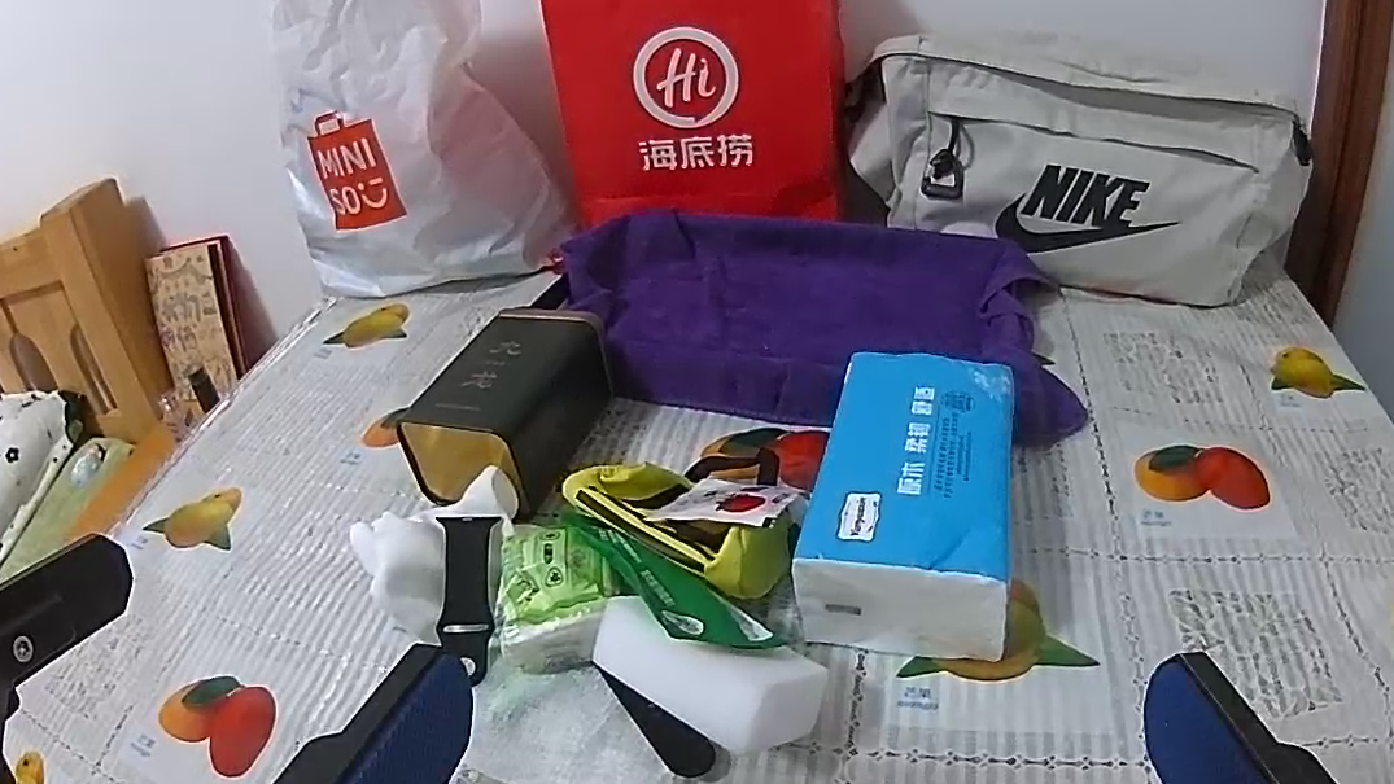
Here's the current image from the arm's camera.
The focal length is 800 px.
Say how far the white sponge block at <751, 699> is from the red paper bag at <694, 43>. Approximately 0.497 m.
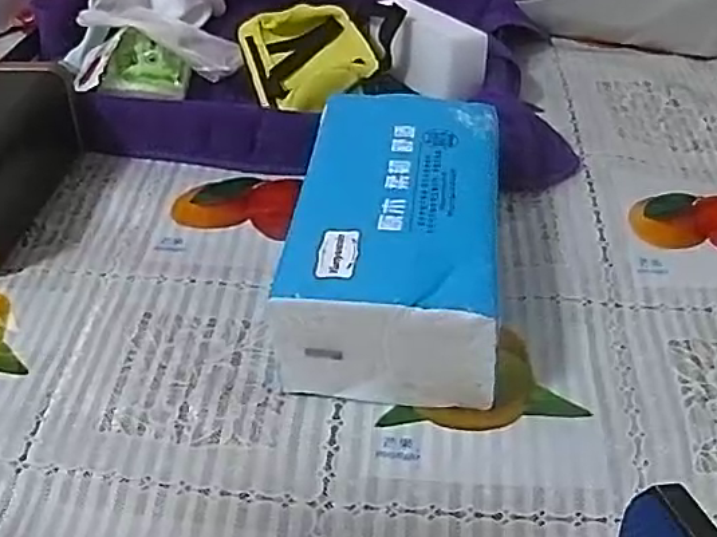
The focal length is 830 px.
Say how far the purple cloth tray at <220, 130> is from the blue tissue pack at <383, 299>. Approximately 0.197 m.
